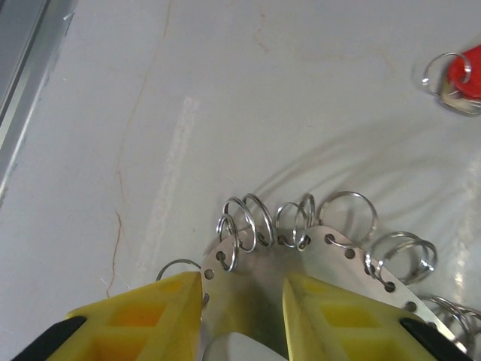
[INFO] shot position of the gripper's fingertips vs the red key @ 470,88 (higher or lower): lower
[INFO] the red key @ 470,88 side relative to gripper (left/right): right
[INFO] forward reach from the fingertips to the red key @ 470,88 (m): 0.062
